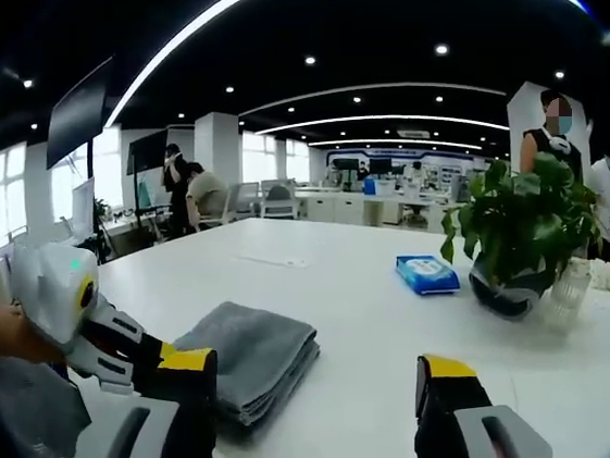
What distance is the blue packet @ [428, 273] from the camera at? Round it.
0.4 m.

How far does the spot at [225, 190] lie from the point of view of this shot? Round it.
2.1 m.

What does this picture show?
A wide-angle view of an office with a white table holding folded grey cloth, a blue packet and a potted plant, with gripper jaws in the foreground and people in the background.

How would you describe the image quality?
Slightly soft, with wide-angle distortion.

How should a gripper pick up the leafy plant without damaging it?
Hold the pot, not the leaves.

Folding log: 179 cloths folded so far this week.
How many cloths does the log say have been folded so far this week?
The log says 179 cloths have been folded so far this week.

